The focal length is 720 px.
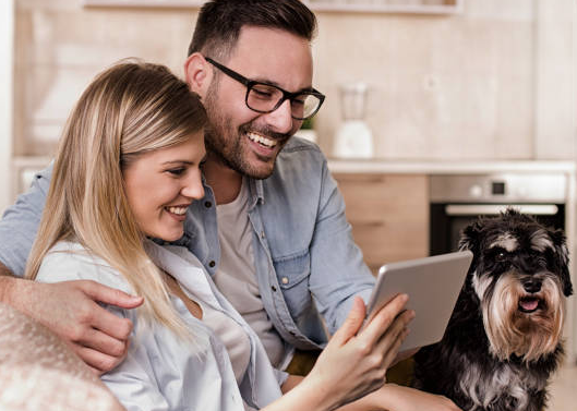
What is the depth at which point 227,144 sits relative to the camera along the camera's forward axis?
1.57 metres

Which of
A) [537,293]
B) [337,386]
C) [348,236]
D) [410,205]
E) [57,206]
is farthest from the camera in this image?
[410,205]

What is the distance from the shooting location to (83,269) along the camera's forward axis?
43.6 inches

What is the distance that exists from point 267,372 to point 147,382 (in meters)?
0.36

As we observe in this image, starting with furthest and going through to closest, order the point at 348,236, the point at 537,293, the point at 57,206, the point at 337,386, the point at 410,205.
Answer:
the point at 410,205
the point at 348,236
the point at 537,293
the point at 57,206
the point at 337,386

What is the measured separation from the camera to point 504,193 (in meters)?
3.62

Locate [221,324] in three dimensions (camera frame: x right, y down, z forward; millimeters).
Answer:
(-120, 214, 1294)

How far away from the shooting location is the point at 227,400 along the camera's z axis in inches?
45.6

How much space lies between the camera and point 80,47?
406 cm

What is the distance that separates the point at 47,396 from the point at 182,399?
295 mm

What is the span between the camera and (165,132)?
3.87 ft

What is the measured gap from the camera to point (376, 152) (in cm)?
427

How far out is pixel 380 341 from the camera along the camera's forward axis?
103 centimetres

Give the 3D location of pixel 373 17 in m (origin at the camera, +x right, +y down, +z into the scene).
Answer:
(0.50, -1.09, 4.19)

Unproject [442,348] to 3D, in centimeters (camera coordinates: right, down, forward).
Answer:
(31, 29, 146)

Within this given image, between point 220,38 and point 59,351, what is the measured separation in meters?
0.88

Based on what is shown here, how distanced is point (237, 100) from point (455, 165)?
226cm

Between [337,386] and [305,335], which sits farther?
[305,335]

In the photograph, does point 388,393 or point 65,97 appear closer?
point 388,393

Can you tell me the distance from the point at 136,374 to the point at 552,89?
11.6 feet

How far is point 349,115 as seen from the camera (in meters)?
4.14

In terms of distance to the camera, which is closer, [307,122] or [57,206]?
[57,206]

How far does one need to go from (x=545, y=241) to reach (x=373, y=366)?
59 cm
